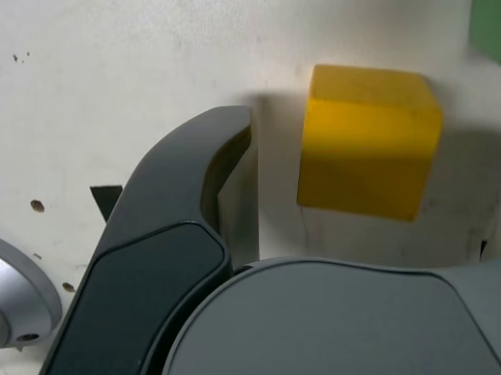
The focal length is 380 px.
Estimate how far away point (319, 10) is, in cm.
13.8
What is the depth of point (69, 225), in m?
0.22
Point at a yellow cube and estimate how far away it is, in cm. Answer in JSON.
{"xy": [372, 129], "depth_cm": 11.4}
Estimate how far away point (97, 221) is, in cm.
21.6
